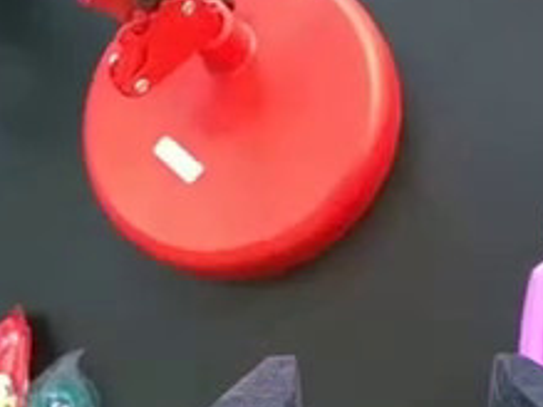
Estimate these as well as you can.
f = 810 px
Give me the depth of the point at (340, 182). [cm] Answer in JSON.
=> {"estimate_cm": 33.6}
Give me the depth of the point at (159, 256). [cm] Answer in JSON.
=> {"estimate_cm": 36.1}
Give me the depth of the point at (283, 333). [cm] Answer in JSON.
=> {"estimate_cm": 35.4}
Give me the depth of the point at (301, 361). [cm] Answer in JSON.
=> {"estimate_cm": 34.7}
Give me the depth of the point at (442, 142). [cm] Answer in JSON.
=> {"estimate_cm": 35.3}
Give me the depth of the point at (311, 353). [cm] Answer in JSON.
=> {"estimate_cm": 34.7}
